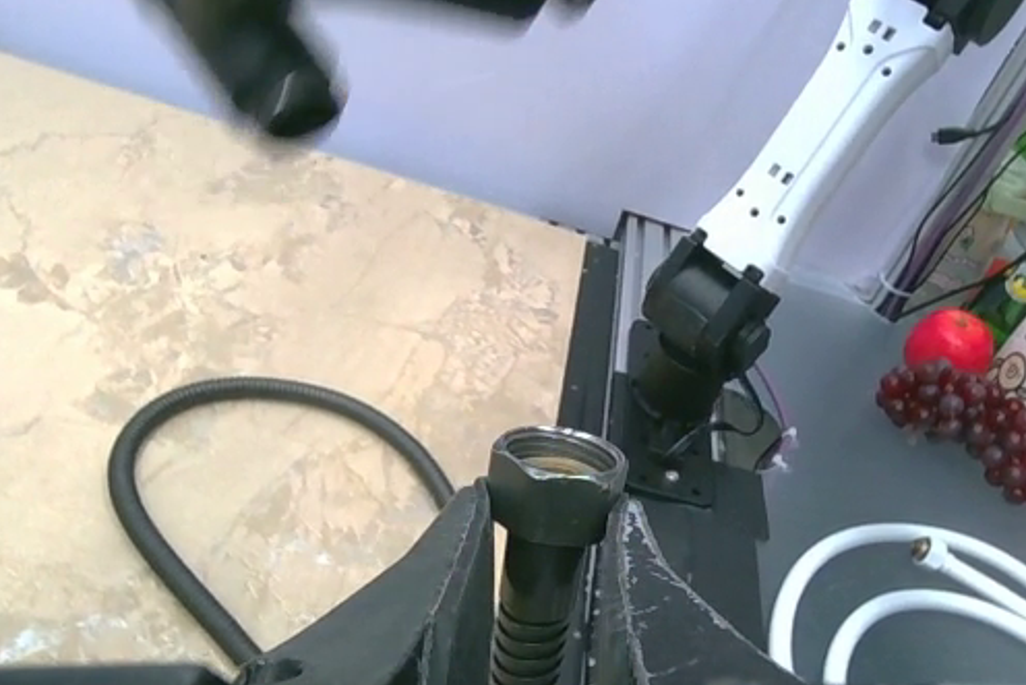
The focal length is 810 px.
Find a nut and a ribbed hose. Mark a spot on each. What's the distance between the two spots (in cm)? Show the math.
Nut: at (553, 477), depth ≈ 13.2 cm
Ribbed hose: at (526, 648), depth ≈ 14.4 cm
Difference across the image ≈ 3.3 cm
Depth difference = 14.4 − 13.2 = 1.2 cm
Total distance = √(difference across the image² + depth difference²) = √(3.3² + 1.2²) = 3.5 cm
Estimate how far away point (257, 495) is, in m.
0.485
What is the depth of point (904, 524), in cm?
61.1
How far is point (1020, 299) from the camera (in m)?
0.758
